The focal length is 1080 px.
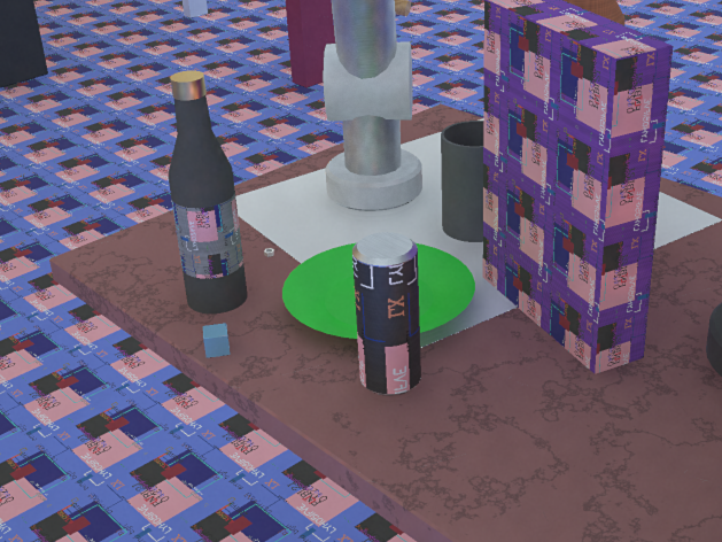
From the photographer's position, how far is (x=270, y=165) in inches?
114.79

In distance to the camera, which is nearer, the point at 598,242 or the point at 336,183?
the point at 598,242

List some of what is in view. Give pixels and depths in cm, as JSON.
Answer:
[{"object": "can", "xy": [387, 312], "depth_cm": 87.5}, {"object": "bottle", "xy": [204, 204], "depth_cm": 99.4}, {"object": "cube", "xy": [216, 340], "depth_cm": 97.8}, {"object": "box", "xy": [573, 171], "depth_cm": 88.3}]

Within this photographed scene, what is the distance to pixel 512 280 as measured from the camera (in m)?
1.027

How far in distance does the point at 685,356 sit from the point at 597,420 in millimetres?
127

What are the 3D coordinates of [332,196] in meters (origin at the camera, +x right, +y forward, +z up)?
(-0.033, 1.245, 0.085)

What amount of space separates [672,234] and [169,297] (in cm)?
52.8

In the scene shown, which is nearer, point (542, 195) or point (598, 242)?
point (598, 242)

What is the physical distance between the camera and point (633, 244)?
2.894ft

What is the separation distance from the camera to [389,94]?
116.5 centimetres

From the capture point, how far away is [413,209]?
1225 millimetres

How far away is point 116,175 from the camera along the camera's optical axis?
114.76 inches

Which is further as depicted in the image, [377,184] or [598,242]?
[377,184]

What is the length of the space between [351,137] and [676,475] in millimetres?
559

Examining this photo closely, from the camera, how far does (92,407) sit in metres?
2.005

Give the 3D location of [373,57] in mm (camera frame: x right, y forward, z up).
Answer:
(13, 1144, 225)

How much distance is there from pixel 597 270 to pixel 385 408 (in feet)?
0.688

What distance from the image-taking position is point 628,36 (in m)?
0.832
